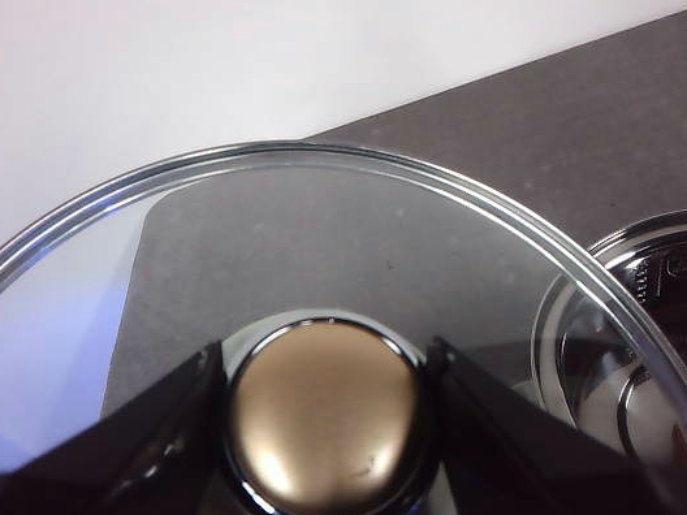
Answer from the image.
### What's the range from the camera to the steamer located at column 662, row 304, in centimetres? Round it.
45 centimetres

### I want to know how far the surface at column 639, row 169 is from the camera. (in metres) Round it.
0.65 metres

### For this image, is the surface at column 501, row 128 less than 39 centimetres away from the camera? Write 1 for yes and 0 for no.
0

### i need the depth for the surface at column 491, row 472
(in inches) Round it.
4 inches

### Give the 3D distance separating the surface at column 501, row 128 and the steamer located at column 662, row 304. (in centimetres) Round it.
37 centimetres

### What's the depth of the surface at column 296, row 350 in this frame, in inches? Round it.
5 inches

